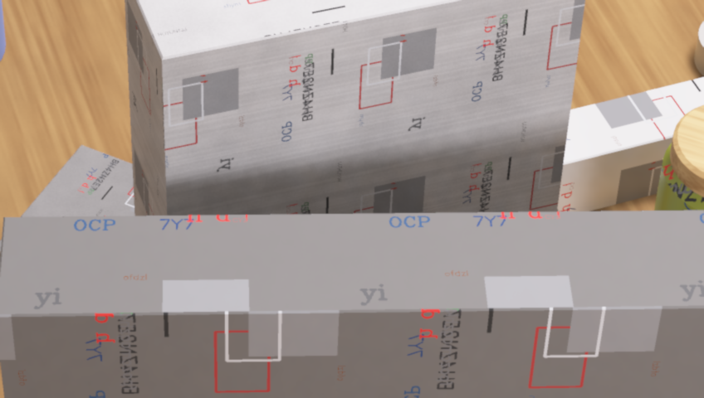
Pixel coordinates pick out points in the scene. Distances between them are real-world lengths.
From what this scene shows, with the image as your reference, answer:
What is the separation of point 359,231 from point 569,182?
307 millimetres

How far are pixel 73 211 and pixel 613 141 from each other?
292 millimetres

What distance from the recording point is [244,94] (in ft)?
3.24

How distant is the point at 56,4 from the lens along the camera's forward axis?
139.1 cm

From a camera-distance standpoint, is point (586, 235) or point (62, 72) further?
point (62, 72)

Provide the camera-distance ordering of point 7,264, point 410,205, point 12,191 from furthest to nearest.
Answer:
point 12,191 → point 410,205 → point 7,264

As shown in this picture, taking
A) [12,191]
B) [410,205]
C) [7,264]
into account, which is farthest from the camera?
[12,191]

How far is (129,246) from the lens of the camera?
96.2 centimetres

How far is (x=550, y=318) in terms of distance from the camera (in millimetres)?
949

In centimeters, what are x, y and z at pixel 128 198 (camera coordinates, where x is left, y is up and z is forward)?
(11.9, 0.0, 123.7)

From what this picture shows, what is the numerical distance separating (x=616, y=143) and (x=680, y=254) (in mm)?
293

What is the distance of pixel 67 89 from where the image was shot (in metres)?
1.34

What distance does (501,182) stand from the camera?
3.548 ft

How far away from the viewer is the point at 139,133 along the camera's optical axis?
1.04 meters

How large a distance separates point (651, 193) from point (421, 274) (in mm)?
362

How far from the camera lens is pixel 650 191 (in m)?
1.29

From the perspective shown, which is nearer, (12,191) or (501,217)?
(501,217)

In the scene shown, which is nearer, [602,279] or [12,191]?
[602,279]

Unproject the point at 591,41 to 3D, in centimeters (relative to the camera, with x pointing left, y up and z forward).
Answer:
(-14.2, 9.4, 138.3)

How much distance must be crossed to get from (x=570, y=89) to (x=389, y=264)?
147mm

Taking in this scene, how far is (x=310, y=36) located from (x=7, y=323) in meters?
0.17

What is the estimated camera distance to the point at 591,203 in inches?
50.25

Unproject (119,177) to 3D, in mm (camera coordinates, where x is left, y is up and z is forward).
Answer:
(125, 12, 1248)
